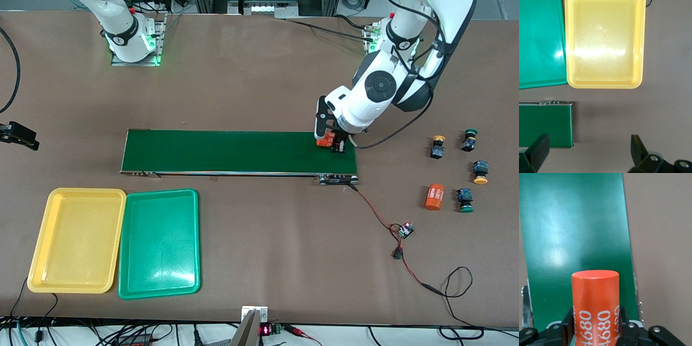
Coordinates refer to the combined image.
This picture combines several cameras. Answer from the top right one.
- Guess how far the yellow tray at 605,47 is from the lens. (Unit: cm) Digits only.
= 50.0
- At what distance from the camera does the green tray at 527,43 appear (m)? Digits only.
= 0.490
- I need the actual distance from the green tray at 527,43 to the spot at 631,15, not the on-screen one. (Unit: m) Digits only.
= 0.383
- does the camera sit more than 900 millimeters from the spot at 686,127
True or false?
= False.
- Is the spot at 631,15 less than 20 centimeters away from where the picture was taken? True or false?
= False.
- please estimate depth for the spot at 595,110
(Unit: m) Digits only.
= 0.534
